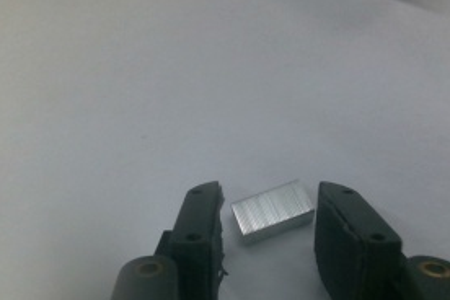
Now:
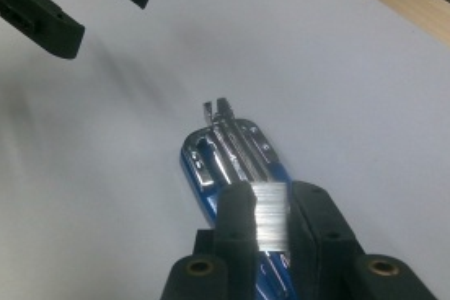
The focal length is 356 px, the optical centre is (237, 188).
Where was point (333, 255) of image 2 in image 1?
on the gripper
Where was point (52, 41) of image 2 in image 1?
moved
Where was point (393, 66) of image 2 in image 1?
out of view
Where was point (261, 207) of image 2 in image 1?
moved
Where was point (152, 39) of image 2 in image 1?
out of view
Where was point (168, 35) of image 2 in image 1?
out of view
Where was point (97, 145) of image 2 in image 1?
out of view
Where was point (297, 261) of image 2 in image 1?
on the gripper
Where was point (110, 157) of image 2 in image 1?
out of view
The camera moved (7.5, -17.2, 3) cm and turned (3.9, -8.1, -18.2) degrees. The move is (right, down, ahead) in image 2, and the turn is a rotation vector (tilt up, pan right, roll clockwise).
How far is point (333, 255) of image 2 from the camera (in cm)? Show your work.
Same point in image 1: it moves with the camera, so can't triangulate
Estimated depth ≈ 7.3 cm
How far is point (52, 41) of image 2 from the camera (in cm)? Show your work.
Same point in image 1: it moved, so can't triangulate
Estimated depth ≈ 18.1 cm
